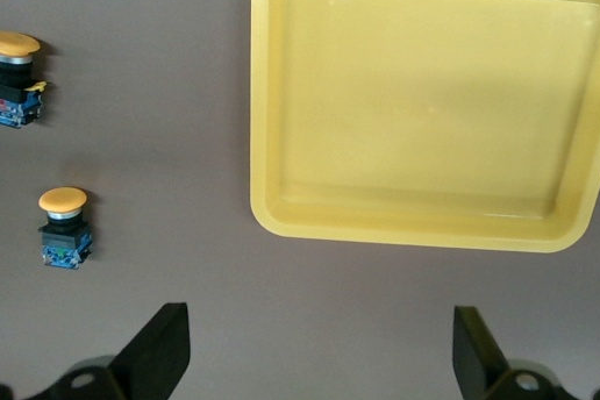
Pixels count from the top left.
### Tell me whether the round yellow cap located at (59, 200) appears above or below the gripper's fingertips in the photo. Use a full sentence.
In the photo, the round yellow cap located at (59, 200) is above the gripper's fingertips.

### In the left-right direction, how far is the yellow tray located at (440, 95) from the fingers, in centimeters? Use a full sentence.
Measured sideways from the fingers, the position of the yellow tray located at (440, 95) is 9.2 centimeters to the right.

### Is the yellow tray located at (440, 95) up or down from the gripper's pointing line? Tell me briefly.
You'd move up.

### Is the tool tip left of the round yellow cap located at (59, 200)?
no

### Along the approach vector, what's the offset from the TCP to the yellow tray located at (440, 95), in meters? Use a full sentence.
Along where the gripper points, the separation between its tips and the yellow tray located at (440, 95) is 0.269 meters.

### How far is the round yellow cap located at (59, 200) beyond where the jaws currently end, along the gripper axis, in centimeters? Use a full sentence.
The along-axis distance from the fingertips to the round yellow cap located at (59, 200) works out to 26.7 centimeters.

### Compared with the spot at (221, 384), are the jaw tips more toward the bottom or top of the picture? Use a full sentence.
The jaw tips are closer to the top edge than the spot at (221, 384).

